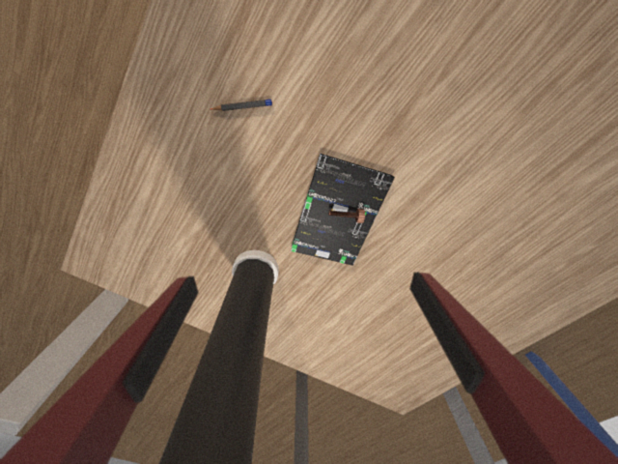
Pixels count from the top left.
### Can you measure the pencil at <243, 105> to the book at <342, 195> (millimeters)? Use a full sentence.
The vector from the pencil at <243, 105> to the book at <342, 195> has a length of 199 mm.

### Is the bolt at <355, 216> nearer to the camera than the pencil at <243, 105>, or the other way round? Use a full sentence.
Comparing the pencil at <243, 105> with the bolt at <355, 216>, the nearer to the camera is the pencil.

### What is the distance between the camera and the spot at <448, 59> (millimeters)? Tell me briefly.
The camera depth at the spot at <448, 59> is 332 mm.

